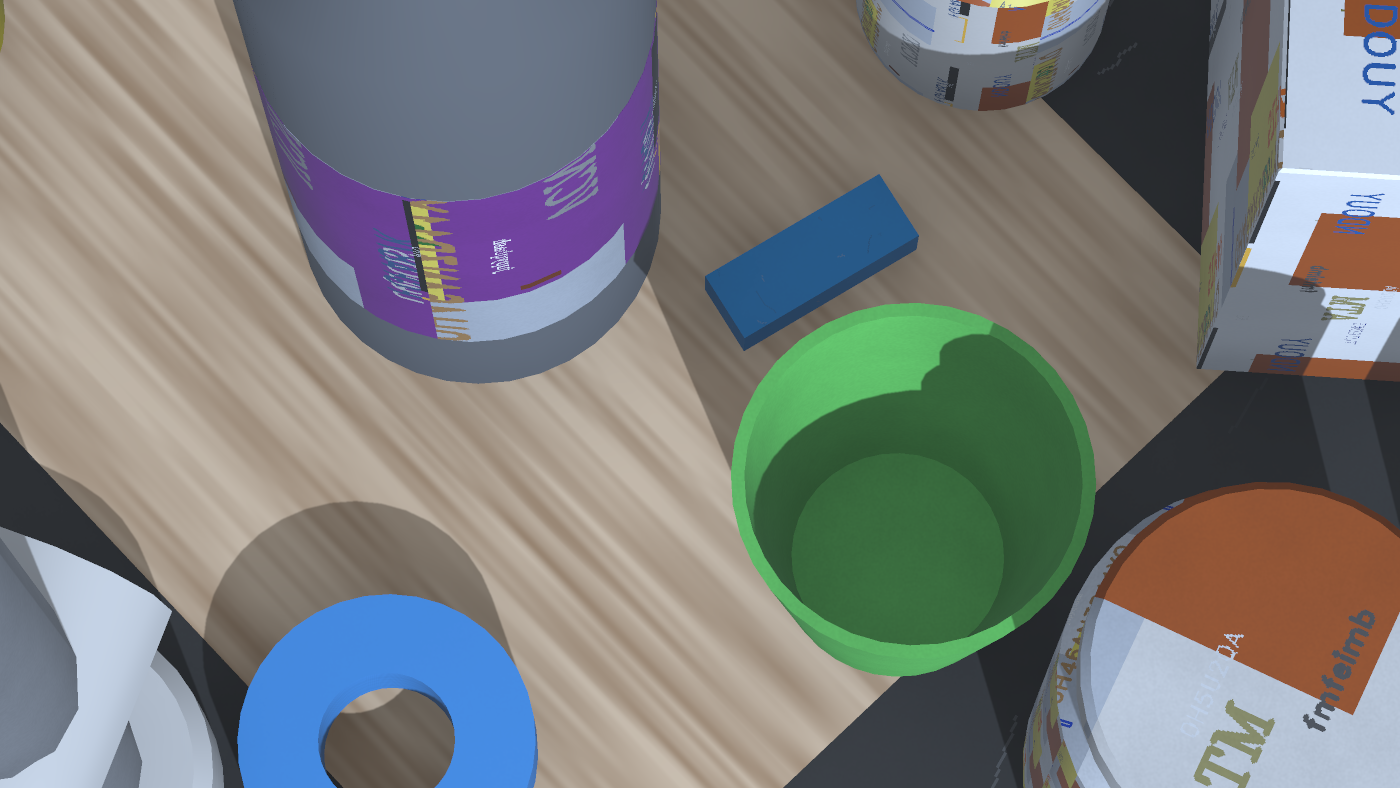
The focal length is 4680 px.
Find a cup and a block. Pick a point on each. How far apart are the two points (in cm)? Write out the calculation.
Cup: at (912, 485), depth ≈ 112.4 cm
Block: at (811, 262), depth ≈ 112.9 cm
Gap in the image plane ≈ 5.9 cm
Depth gap = 112.9 - 112.4 = 0.5 cm
Straight-line distance = √(gap in the image plane² + depth gap²) = √(5.9² + 0.5²) = 5.9 cm
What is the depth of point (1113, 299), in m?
1.140
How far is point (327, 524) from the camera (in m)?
1.126
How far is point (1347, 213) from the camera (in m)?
1.001
